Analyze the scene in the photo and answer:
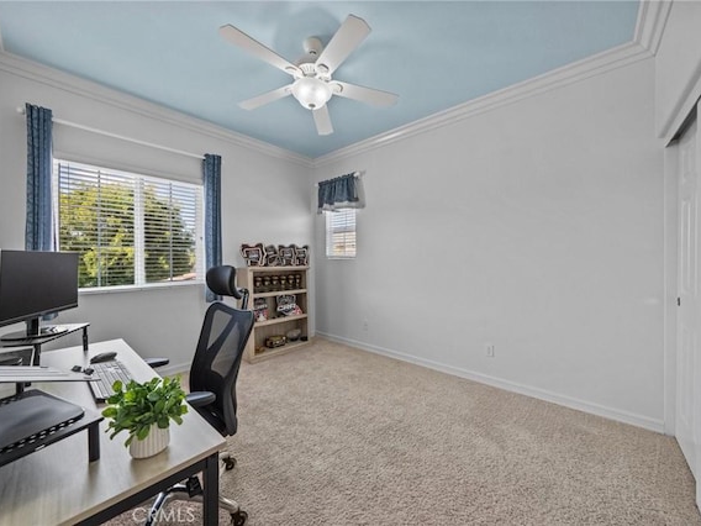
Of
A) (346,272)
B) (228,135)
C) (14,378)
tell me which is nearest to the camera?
(14,378)

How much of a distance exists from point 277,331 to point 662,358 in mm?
3809

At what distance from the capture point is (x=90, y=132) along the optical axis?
107 inches

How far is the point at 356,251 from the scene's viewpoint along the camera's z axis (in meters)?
4.16

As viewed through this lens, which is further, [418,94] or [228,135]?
[228,135]

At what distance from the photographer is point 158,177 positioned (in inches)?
123

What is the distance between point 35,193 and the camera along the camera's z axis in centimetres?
236

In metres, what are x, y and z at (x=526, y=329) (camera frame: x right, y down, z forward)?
(1.57, 0.59, 2.77)

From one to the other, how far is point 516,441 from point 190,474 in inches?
81.4

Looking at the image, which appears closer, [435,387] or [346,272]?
[435,387]

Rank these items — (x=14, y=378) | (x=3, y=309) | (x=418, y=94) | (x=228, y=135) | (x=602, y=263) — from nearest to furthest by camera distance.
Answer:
1. (x=14, y=378)
2. (x=3, y=309)
3. (x=602, y=263)
4. (x=418, y=94)
5. (x=228, y=135)

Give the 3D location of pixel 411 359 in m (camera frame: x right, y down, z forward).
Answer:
(0.71, 1.13, 3.60)

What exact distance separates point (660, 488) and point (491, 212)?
7.01ft

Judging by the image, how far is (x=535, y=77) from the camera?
102 inches

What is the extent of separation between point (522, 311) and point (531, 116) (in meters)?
1.71

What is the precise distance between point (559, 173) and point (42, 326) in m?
4.08

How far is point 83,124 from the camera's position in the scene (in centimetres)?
265

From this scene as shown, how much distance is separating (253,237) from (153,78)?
1.89 metres

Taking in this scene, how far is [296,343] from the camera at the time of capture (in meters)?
4.19

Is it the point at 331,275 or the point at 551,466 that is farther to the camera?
the point at 331,275

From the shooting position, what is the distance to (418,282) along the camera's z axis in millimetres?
3528

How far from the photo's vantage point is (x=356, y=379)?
3114 millimetres

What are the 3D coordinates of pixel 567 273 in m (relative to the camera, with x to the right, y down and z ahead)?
(1.77, 0.09, 2.54)
